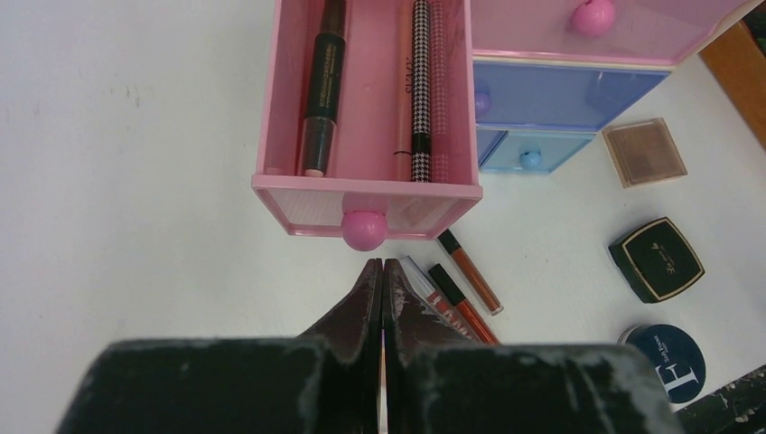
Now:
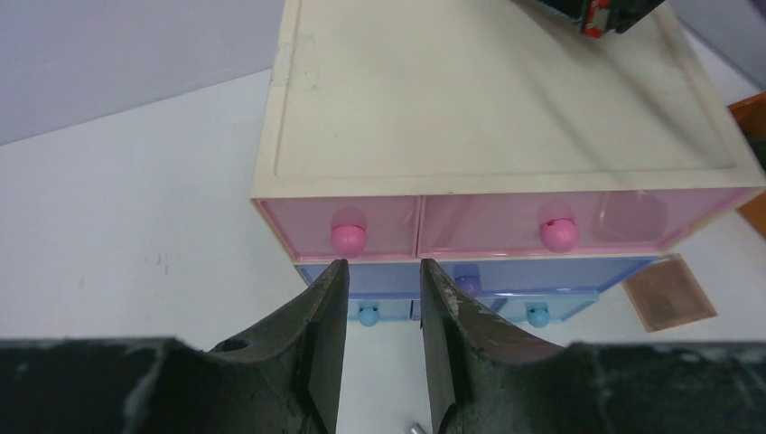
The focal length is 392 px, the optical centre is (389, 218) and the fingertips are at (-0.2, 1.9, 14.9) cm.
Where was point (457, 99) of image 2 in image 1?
out of view
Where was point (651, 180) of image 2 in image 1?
out of view
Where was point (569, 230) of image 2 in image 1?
[607, 11]
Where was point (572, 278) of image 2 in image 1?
[575, 111]
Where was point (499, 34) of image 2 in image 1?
out of view
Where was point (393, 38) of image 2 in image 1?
out of view
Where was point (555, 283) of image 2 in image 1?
[559, 115]
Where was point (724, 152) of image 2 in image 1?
out of view
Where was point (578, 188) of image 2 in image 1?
out of view
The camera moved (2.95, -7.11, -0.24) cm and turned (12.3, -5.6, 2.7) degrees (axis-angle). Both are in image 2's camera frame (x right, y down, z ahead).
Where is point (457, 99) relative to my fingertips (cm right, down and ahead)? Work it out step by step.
Match in image 1: out of view, so can't triangulate
Estimated depth ≈ 19.9 cm
Right of the camera = (x - centre x) × depth / focal length = (457 - 389) × 19.9 / 392 = 3.5 cm
Down from the camera = (y - centre y) × depth / focal length = (99 - 218) × 19.9 / 392 = -6.0 cm
From the fingertips = (right, down, depth) - fingertips = (3.5, -6.0, 19.9) - (-0.2, 1.9, 14.9) = (3.7, -7.9, 5.0) cm
Between the fingers? no
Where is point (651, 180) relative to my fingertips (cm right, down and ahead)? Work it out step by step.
Match in image 1: out of view, so can't triangulate
Estimated depth ≈ 17.3 cm
Right of the camera = (x - centre x) × depth / focal length = (651 - 389) × 17.3 / 392 = 11.6 cm
Down from the camera = (y - centre y) × depth / focal length = (180 - 218) × 17.3 / 392 = -1.7 cm
From the fingertips = (right, down, depth) - fingertips = (11.6, -1.7, 17.3) - (-0.2, 1.9, 14.9) = (11.8, -3.6, 2.4) cm
Between the fingers? no
